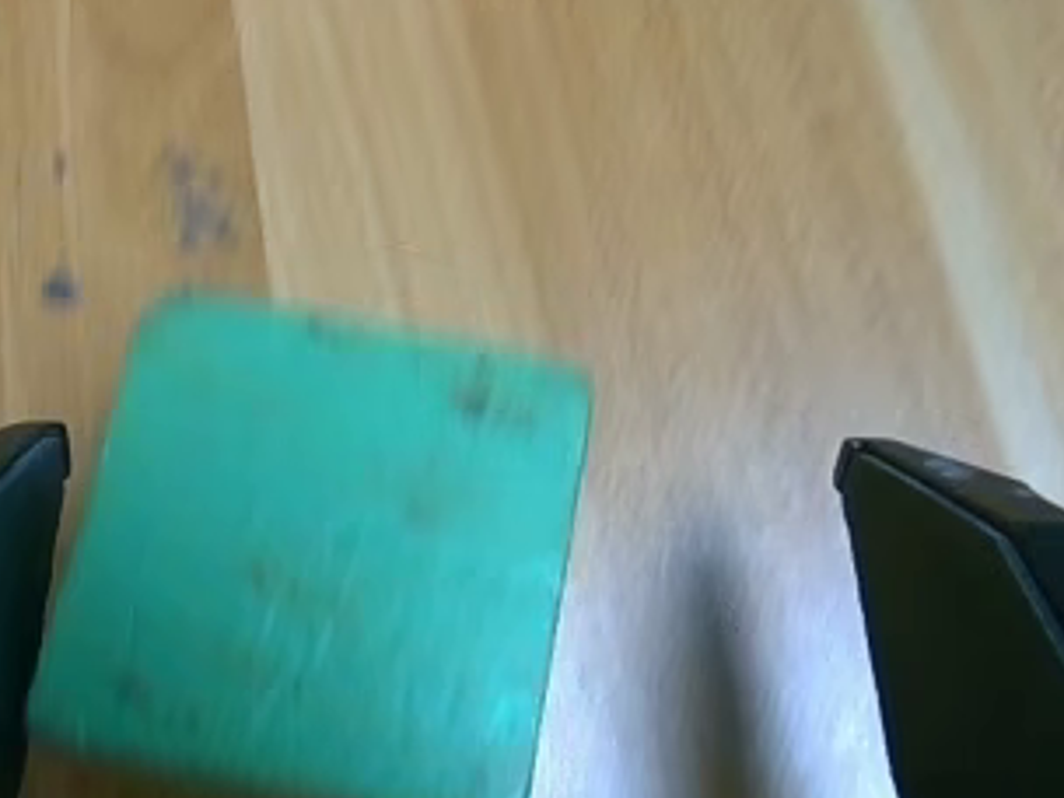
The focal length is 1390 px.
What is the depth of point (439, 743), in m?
0.106
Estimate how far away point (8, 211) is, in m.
0.167
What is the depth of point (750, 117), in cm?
17.1
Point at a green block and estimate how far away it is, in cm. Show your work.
Position in the image: (306, 610)
Opposite edges: (86, 519), (559, 598)
Span in the image = sqrt((559 - 86)**2 + (598 - 519)**2) = 480 px
Actual span ~ 3.9 cm
Depth = focal length * actual span / span in the image = 1390 * 3.9 / 480 = 11.3 cm
